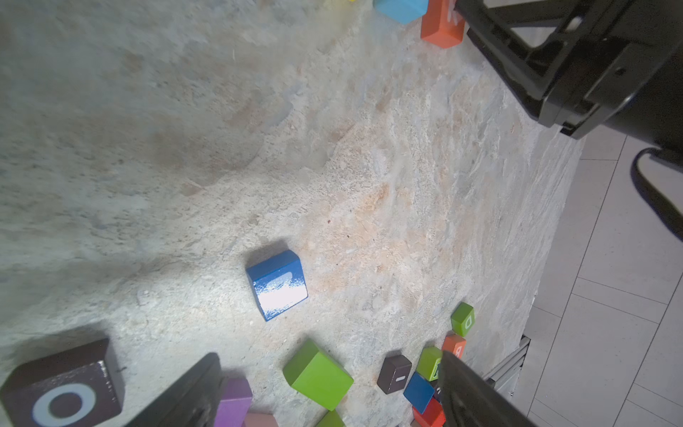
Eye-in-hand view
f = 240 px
**Question:** distance the green block at (317, 373) and the spot at (337, 198)
[meters] Return JSON.
**Answer:** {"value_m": 0.118}

**Question:** From where this photo was taken, how far away is the green block at (317, 373)? [meters] Return JSON.
**Answer:** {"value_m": 0.174}

**Question:** What is the depth value of the spot at (389, 402)? [meters] Return JSON.
**Answer:** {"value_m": 0.274}

**Question:** Which is nearer to the camera, would you say: the spot at (366, 45) or the spot at (599, 160)? Return JSON.
**Answer:** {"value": "spot at (366, 45)"}

**Question:** What depth does the camera see the spot at (450, 193) at? [meters] Return JSON.
**Answer:** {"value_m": 0.244}

